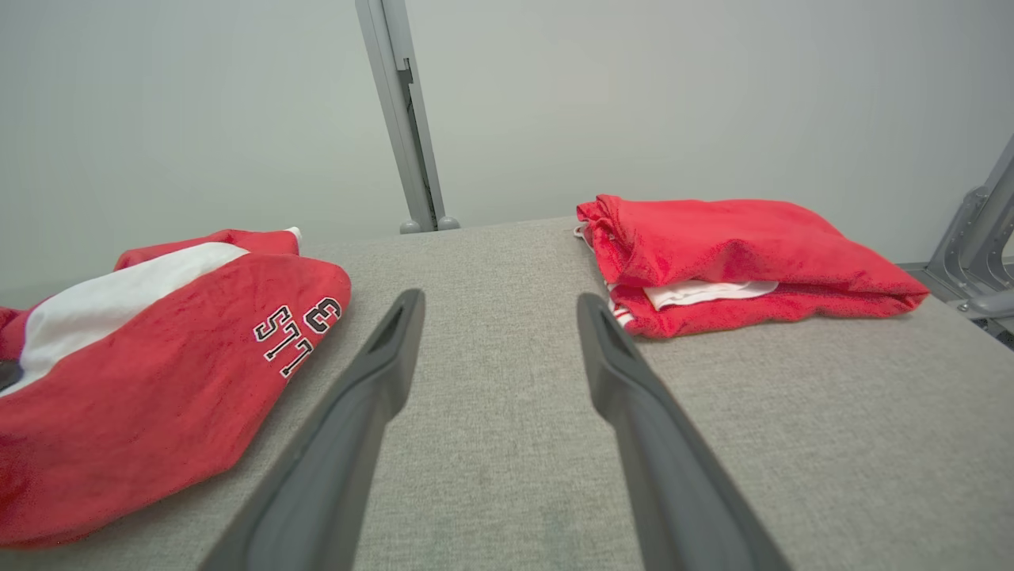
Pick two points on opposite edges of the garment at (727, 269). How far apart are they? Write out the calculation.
Physical size ≈ 19.9 cm
Endpoints: (598, 265), (907, 275)
Apparent size = √((907 - 598)² + (275 - 265)²) = 309 px
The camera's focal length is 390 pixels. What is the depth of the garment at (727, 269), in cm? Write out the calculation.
Distance from the camera = focal length · physical size / apparent size = 390 · 19.9 / 309 = 25.1 cm
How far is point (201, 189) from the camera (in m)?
0.667
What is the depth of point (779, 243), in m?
0.247
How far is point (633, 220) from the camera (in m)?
0.280
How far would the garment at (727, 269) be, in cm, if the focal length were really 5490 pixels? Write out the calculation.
Distance from the camera = focal length · physical size / apparent size = 5490 · 19.9 / 309 = 353.6 cm
